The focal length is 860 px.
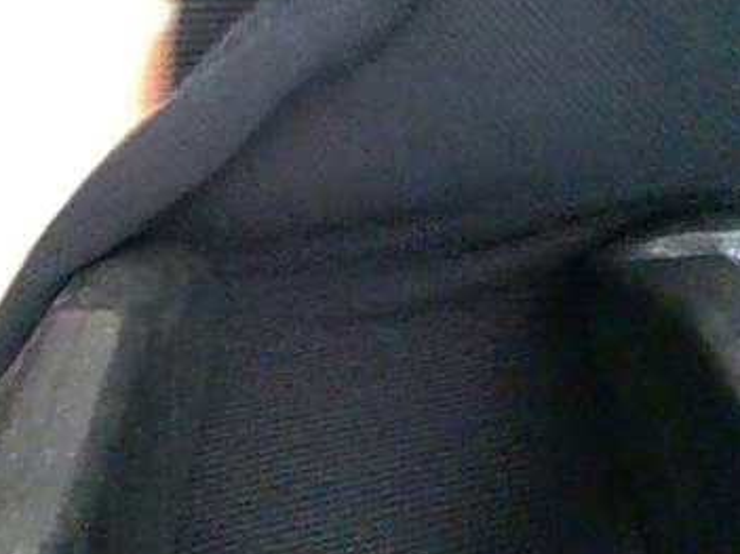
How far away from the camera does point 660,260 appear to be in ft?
0.282

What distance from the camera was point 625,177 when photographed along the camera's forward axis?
0.096 m

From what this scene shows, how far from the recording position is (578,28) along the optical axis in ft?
0.301

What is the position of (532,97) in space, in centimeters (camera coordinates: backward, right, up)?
(-9.2, 1.7, 1.9)

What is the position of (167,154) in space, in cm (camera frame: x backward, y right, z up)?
(-8.8, -2.1, 1.3)

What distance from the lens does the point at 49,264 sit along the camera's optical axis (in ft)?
0.281

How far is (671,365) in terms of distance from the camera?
0.255 feet

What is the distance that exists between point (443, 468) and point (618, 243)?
0.031m

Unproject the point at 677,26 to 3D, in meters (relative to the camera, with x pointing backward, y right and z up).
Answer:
(-0.093, 0.034, 0.028)

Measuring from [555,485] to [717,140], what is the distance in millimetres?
42

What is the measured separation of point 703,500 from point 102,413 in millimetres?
48

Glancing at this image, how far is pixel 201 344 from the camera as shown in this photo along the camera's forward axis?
86 mm

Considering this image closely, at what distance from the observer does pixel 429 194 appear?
0.313ft

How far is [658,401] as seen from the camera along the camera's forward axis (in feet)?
0.262

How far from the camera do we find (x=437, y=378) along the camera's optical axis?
3.93 inches

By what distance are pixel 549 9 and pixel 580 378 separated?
41 millimetres
